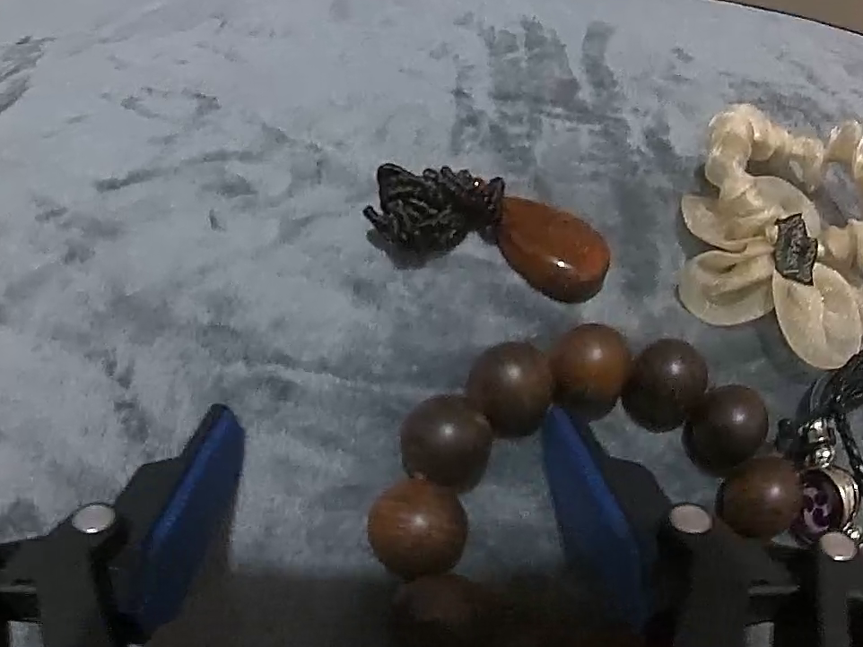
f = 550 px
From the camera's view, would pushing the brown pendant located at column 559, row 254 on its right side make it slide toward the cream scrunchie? No
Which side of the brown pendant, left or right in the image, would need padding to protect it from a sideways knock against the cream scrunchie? Right
